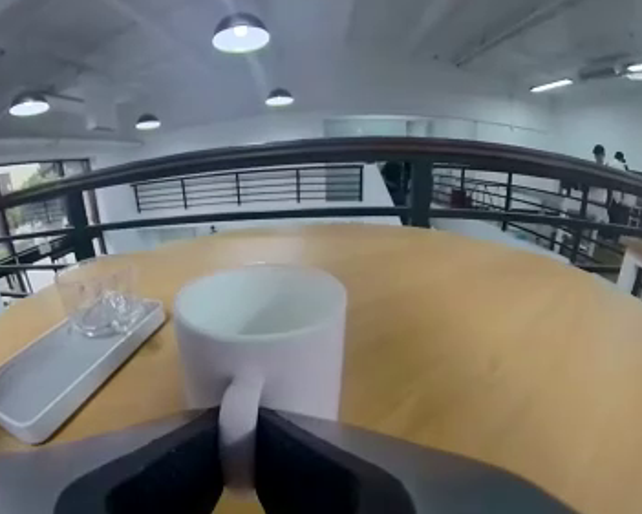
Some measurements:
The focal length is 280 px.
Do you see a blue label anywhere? No
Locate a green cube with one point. I'd need a view that shows the green cube, and this one doesn't.
Find the tray and give the pixel. (52, 374)
What distance is point (458, 117) from the camera at? The camera is 5.5 m from point (458, 117).
Measure the metal railing @ (421, 182) to point (249, 194), straight line. 5.5 m or so.
